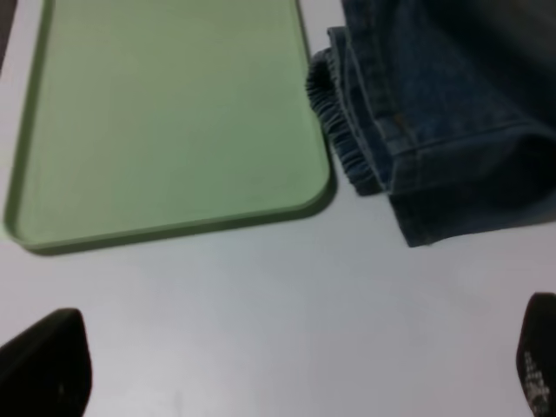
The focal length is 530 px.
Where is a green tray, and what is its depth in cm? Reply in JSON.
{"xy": [170, 125], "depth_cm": 38.7}
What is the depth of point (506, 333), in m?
0.291
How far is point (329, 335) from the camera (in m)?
0.297
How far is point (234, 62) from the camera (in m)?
0.413
